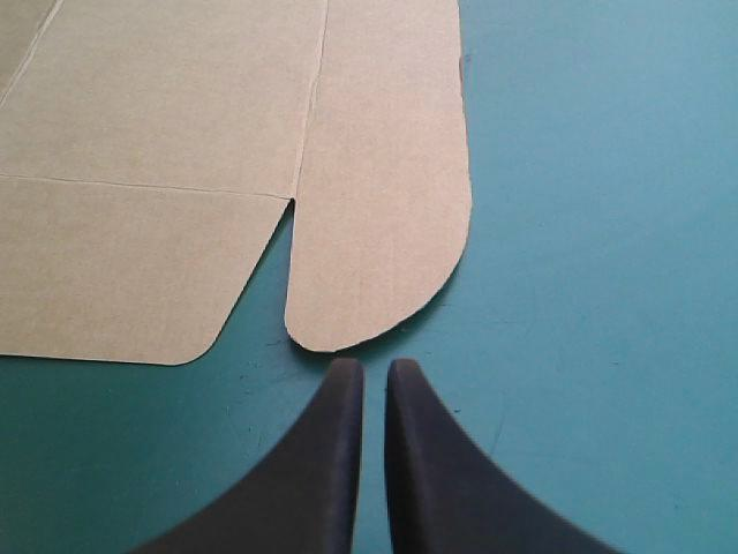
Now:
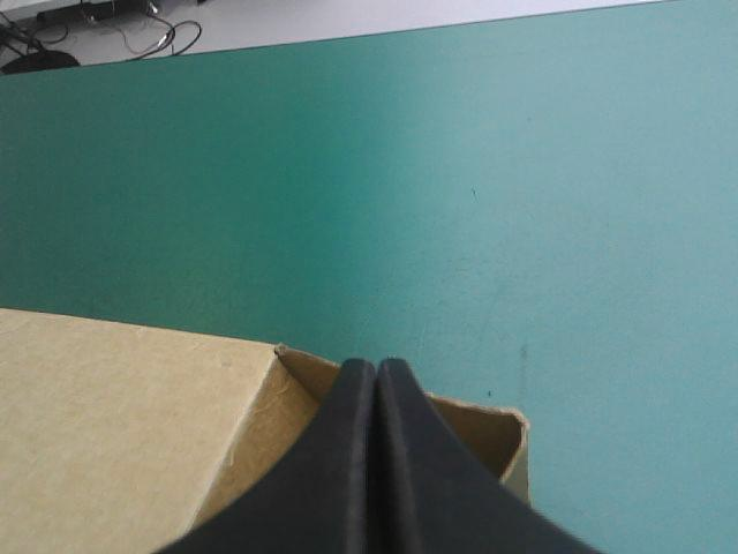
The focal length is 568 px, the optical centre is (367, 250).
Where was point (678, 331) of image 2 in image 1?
[621, 49]
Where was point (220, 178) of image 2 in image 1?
out of view
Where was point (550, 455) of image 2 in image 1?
[491, 123]
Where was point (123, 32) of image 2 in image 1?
out of view
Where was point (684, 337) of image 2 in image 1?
[625, 53]
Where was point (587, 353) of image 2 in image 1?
[535, 55]
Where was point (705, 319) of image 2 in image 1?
[645, 43]
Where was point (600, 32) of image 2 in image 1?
out of view
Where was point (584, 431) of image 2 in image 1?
[526, 108]
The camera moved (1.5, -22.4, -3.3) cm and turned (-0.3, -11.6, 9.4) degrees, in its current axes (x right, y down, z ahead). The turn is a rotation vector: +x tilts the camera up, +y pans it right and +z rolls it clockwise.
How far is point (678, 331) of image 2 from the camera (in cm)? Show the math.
Match in image 1: (621, 49)
Lens distortion: small
With the camera's turn undone = (621, 49) rotated by (0.3, 11.6, -9.4) degrees = (732, -32)
Disparity in y = -32 - 331 = -363 px
Pixels from centre = -32 - 250 = -282 px
Depth = (focal length * move down - pixels from centre * move ahead) / disparity = (568 * (-22.4) - (-282) * (-3.3)) / (-363) = (-12723.2 - 930.6) / (-363) = -13653.8 / (-363) = 37.6 cm
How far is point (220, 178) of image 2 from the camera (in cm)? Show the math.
Match in image 1: out of view, so can't triangulate
Depth by eye ~ 55.0 cm
